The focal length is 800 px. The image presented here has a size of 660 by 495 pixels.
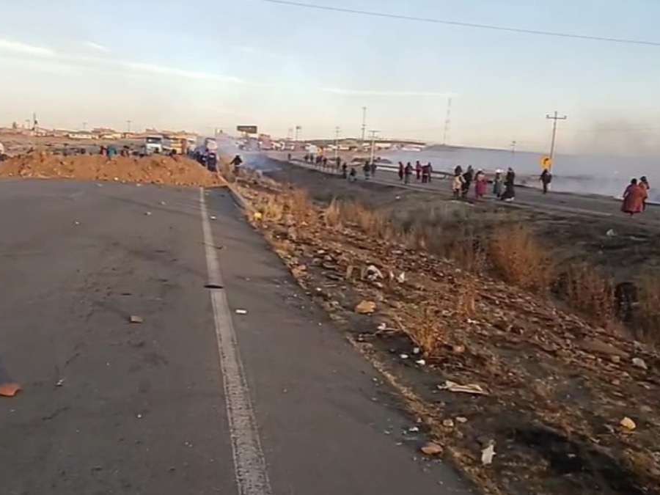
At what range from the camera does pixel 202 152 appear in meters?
77.3

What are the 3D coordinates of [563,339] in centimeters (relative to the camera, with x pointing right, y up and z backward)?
(306, -120, -1042)

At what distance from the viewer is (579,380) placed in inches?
295

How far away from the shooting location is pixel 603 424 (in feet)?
19.6

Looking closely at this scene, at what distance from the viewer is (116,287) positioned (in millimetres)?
9753

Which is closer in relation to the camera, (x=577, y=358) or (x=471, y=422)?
(x=471, y=422)

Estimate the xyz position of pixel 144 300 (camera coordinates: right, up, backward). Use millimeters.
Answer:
(-2126, -604, -9177)

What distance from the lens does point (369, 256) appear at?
1769 centimetres

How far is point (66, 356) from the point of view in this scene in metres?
6.54

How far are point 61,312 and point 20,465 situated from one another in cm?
405

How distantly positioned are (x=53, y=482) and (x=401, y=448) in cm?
204

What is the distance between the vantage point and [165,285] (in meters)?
10.2

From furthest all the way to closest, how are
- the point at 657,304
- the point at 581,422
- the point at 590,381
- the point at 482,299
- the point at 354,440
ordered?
1. the point at 657,304
2. the point at 482,299
3. the point at 590,381
4. the point at 581,422
5. the point at 354,440

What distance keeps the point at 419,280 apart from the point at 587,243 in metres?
12.5

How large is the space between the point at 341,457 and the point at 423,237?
2322 centimetres

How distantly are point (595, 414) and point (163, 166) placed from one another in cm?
4573

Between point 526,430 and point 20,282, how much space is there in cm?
653

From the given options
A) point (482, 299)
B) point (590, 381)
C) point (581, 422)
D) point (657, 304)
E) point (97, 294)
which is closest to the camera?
point (581, 422)

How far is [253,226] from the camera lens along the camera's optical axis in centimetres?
1981

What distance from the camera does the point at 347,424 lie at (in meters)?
5.33

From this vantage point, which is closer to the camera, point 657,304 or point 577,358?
point 577,358

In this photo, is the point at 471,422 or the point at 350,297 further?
the point at 350,297

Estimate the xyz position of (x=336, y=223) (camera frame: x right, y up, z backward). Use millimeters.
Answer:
(238, 822, -27171)
